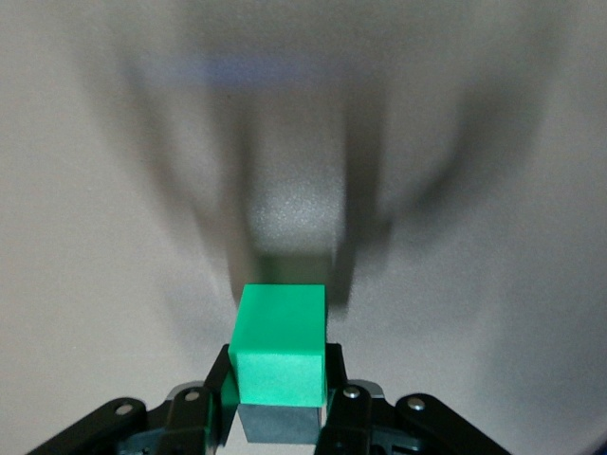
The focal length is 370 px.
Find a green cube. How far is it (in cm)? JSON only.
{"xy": [277, 346], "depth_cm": 13.3}
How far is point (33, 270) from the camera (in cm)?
16.6
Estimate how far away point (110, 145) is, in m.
0.13
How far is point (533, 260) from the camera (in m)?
0.15
